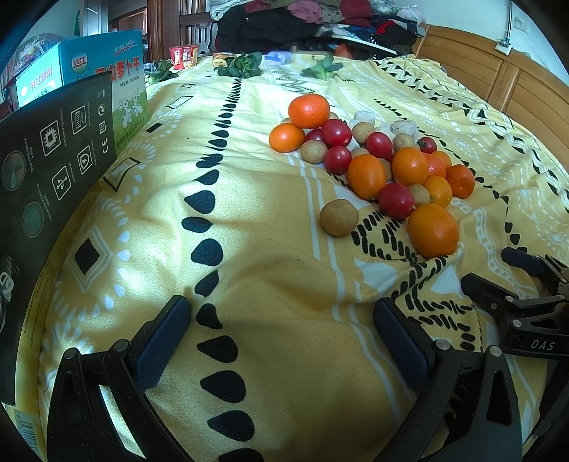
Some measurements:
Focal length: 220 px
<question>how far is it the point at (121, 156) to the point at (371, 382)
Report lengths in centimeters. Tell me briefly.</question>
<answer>roughly 27.8 cm</answer>
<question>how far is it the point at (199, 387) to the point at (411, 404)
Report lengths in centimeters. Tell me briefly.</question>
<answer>roughly 8.8 cm</answer>
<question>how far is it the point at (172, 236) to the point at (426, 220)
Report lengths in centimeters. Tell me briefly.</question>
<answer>roughly 15.5 cm</answer>
